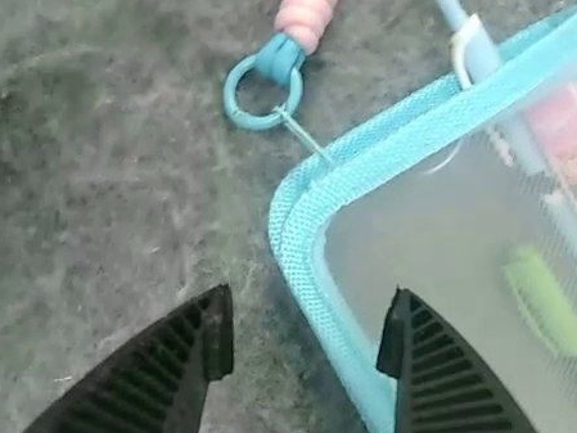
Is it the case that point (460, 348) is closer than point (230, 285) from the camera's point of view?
Yes

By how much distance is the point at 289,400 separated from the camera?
177 mm

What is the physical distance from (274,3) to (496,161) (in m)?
0.093

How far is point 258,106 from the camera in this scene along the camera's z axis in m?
0.177

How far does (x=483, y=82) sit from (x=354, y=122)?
4.1 centimetres

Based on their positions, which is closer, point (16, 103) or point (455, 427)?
point (455, 427)

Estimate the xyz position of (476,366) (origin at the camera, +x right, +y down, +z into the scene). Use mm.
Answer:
(34, 27, 105)

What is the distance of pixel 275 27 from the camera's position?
17.3 centimetres

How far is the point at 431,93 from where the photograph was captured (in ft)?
0.632

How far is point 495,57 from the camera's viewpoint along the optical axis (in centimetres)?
17.7

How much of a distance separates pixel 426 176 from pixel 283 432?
9.4 cm

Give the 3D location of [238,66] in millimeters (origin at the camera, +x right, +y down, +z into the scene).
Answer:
(-15, -45, 173)

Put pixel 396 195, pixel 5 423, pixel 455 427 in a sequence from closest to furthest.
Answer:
pixel 455 427, pixel 5 423, pixel 396 195

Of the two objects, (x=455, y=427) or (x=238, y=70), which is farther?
(x=238, y=70)

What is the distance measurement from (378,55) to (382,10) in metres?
0.015

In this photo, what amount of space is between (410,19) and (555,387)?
0.137 meters

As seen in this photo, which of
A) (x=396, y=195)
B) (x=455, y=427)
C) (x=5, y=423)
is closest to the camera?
(x=455, y=427)

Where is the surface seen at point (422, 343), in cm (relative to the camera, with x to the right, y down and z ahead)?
(2.6, 2.5, 11.3)

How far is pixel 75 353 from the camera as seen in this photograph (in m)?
0.160

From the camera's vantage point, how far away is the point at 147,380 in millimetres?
99

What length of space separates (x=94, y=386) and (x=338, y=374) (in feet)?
0.288

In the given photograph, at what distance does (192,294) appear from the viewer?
16.9 centimetres

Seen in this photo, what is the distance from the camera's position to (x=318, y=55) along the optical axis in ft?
0.607
